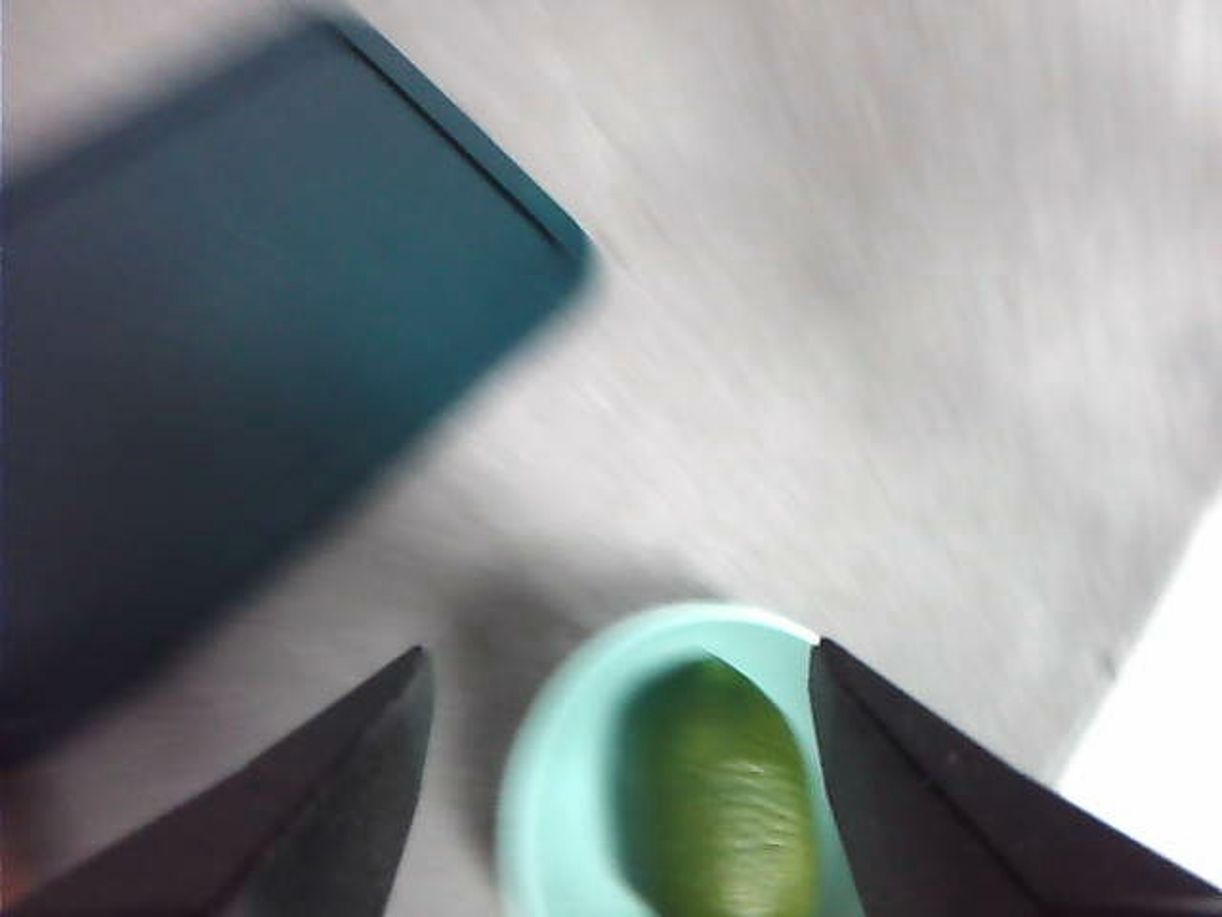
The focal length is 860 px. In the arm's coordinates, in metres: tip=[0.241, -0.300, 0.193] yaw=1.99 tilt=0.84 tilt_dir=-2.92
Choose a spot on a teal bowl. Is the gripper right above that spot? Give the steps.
Teal bowl: pixel (569, 858)
Where the gripper would land: (515, 791)
Gap right in the image ≈ 0.018 m
Gap up in the image ≈ -0.019 m
Image right, in the arm's axes = (cos(yaw), sin(yaw)) = (cos(1.99), sin(1.99)) = (-0.407, 0.913)
Image up, in the arm's axes = (-sin(yaw), cos(yaw)) = (-0.913, -0.407)
Move = gap right * image right + gap up * image up = 0.018 * (-0.407, 0.913) + (-0.019) * (-0.913, -0.407) = (0.010, 0.024) m
Goal = tip + move = (0.241, -0.300) + (0.010, 0.024) = (0.251, -0.276) m
Distance to move = sqrt(0.010^2 + 0.024^2) = 0.026 m
Lined up (within 0.02 m)? 0.026 >= 0.02, so no
